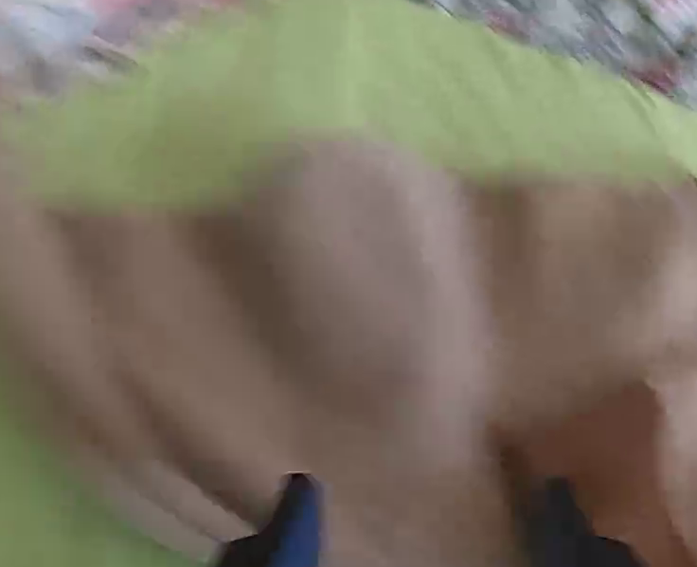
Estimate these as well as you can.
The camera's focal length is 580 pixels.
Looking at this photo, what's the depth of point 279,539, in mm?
~91 millimetres.
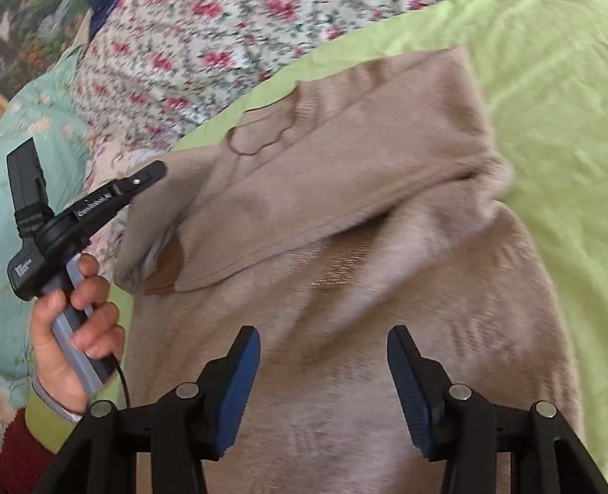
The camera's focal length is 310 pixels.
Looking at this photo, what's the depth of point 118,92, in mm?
~531 millimetres.
